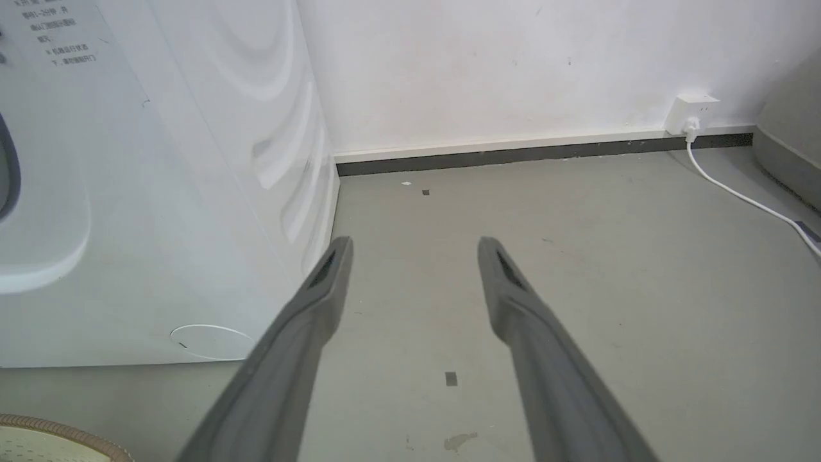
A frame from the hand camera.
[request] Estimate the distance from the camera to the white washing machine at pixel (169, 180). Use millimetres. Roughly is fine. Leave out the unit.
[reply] 245
